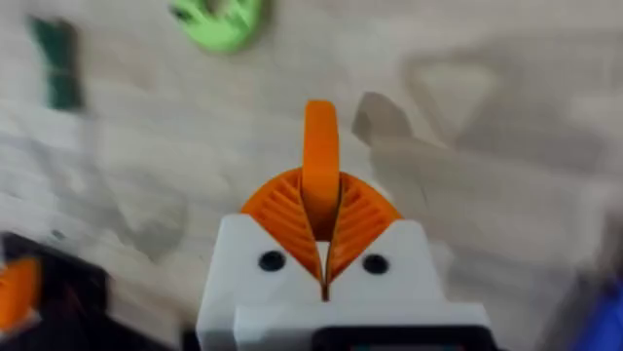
From the viewpoint of this photo, the wedge at pixel (x=319, y=155) is 0.185 m away.
The estimated distance from pixel (x=254, y=125) to the wedge at pixel (x=319, y=155) is 0.191 m.
Looking at pixel (x=254, y=125) and pixel (x=417, y=95), the camera sits closer to pixel (x=417, y=95).
The distance between the camera and pixel (x=427, y=102) comes out to 0.305 m.
